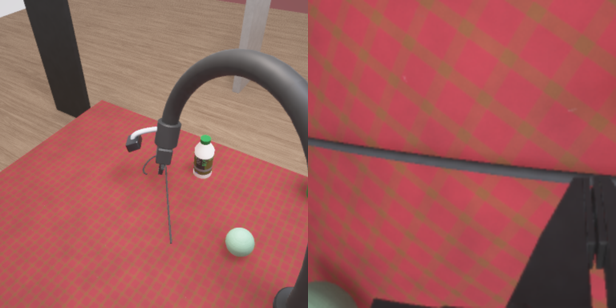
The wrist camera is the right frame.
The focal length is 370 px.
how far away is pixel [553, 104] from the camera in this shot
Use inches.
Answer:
5.7
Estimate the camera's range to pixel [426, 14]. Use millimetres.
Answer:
154
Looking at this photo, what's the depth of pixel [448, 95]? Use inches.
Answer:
6.6
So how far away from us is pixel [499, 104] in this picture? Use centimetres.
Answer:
15.6
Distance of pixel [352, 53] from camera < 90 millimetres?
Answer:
no
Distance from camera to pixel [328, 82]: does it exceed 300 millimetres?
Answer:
no
